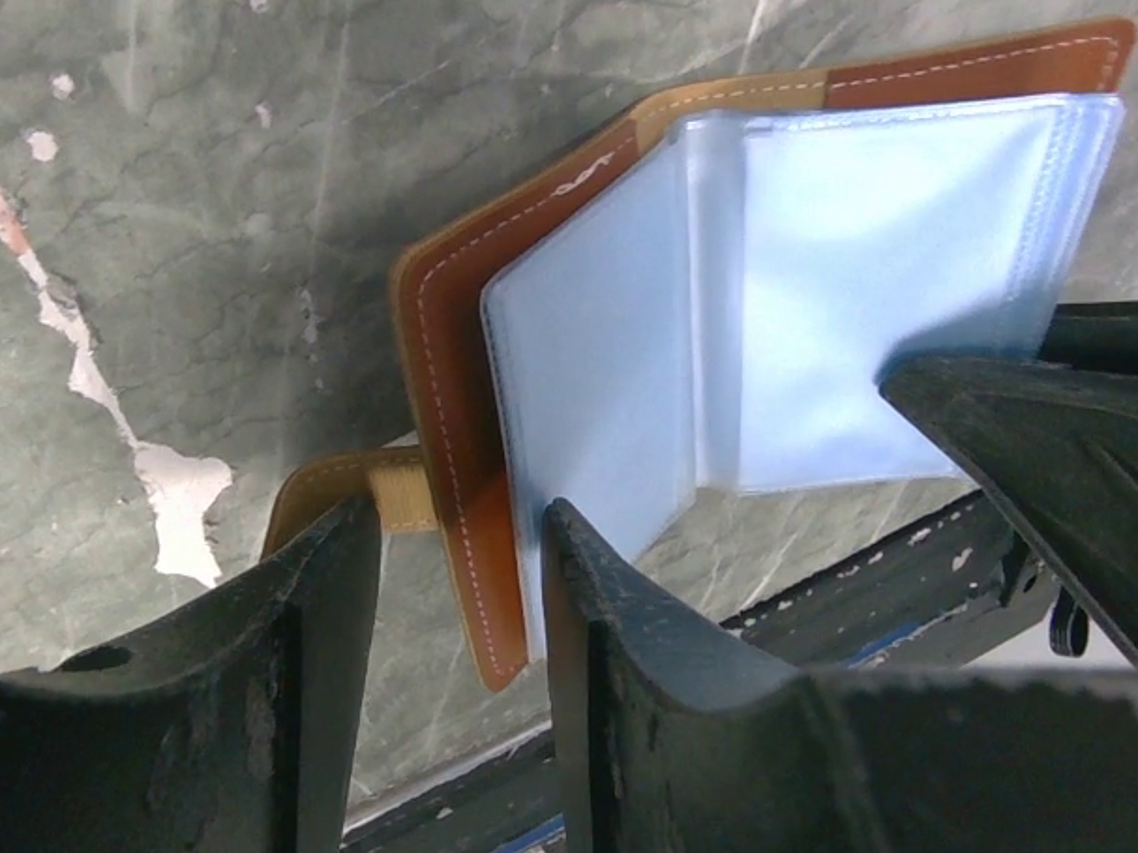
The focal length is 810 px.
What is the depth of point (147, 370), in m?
0.135
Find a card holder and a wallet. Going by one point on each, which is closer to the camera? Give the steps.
Card holder: pixel (816, 246), depth: about 15.8 cm
Wallet: pixel (435, 482), depth: about 13.2 cm
Compare the depths: 13.2 < 15.8
Closer: wallet
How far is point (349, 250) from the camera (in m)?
0.139
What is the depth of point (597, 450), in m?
0.154
